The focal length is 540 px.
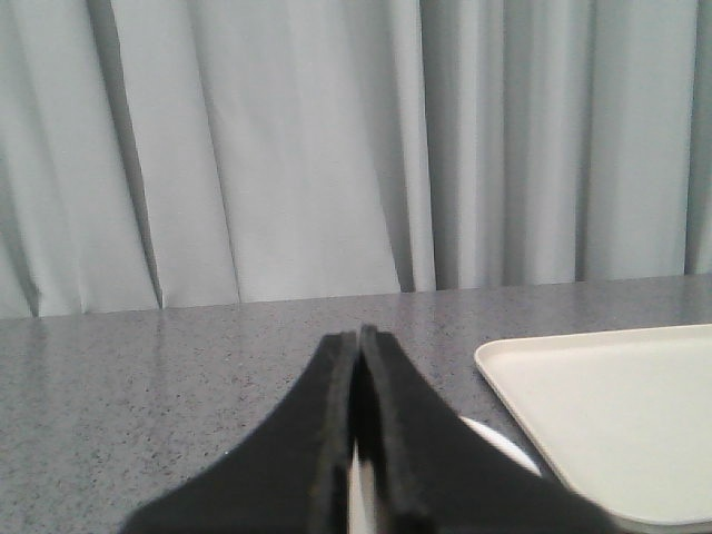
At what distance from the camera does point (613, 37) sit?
65.0cm

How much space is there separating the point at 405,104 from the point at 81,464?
463mm

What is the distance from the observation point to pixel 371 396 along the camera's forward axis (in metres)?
0.097

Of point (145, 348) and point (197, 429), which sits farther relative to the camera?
point (145, 348)

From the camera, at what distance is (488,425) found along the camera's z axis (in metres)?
0.346

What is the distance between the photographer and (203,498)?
0.060 m

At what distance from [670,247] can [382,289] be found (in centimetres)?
35.3

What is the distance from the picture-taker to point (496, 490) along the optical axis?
63 mm

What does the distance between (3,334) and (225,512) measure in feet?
2.047

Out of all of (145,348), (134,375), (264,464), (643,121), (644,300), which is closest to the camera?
(264,464)

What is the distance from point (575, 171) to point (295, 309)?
37.1 centimetres

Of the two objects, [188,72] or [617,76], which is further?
[617,76]

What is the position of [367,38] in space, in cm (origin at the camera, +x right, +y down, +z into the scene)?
(1.2, -22.9, 61.5)

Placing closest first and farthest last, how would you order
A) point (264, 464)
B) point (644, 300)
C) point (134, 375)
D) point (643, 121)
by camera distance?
point (264, 464) → point (134, 375) → point (644, 300) → point (643, 121)

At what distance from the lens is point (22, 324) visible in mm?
599

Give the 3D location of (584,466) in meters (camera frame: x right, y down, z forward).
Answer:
(0.123, 0.121, 0.296)

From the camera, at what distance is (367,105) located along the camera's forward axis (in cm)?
62.2

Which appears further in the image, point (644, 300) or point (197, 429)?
point (644, 300)

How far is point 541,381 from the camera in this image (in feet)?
1.308

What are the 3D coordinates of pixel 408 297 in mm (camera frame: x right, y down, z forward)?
(60, 64, 629)

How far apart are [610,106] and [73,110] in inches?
23.91

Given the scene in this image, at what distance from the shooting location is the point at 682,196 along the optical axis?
2.148ft
